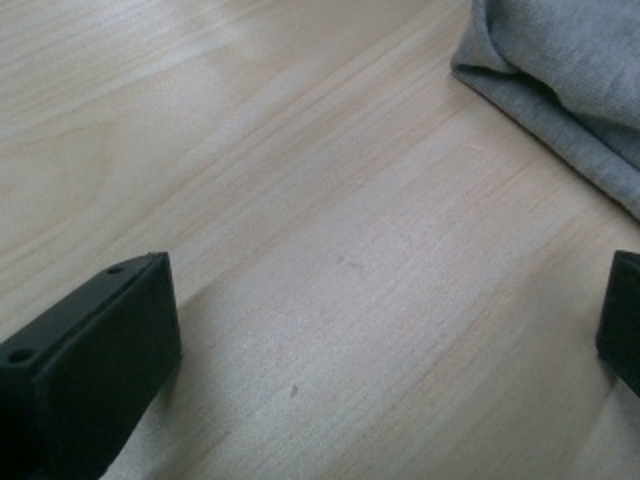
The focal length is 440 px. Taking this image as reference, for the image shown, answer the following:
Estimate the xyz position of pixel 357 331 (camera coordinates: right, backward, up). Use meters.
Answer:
(0.009, -0.099, -0.021)

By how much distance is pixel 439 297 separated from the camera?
0.333 feet

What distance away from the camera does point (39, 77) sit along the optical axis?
0.140 m

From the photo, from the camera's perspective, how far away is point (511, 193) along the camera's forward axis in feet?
0.372

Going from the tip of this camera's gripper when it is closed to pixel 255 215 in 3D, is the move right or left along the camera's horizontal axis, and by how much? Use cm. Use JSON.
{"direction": "left", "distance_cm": 3.3}

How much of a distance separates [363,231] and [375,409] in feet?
0.140

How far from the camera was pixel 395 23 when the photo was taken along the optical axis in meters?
0.146

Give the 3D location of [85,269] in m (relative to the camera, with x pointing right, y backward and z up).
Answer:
(-0.058, -0.110, -0.007)

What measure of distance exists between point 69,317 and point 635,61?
0.419 ft

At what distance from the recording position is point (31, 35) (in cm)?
14.9

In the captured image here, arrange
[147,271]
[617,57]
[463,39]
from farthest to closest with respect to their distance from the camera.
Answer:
[463,39] → [617,57] → [147,271]

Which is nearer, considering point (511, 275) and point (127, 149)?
point (511, 275)

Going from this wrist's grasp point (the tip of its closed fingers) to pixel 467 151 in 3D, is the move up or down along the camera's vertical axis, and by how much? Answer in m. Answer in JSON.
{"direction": "up", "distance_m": 0.033}

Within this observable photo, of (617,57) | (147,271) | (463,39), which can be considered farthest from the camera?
(463,39)

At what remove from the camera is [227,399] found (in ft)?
0.309

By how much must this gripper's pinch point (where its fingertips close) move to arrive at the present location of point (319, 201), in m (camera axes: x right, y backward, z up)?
(-0.016, -0.002, 0.018)

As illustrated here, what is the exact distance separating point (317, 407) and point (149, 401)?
3.4cm

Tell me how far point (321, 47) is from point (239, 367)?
0.338 feet

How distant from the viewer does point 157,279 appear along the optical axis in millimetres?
80

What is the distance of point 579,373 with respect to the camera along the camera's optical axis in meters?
0.092

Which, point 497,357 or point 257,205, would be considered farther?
point 257,205

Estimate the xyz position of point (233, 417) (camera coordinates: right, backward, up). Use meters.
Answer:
(-0.018, -0.092, -0.037)

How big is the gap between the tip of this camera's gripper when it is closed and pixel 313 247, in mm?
19

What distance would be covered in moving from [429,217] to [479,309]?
2.7 cm

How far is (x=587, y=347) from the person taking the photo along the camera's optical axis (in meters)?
0.094

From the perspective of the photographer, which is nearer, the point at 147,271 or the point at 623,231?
the point at 147,271

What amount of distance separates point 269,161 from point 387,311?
0.053m
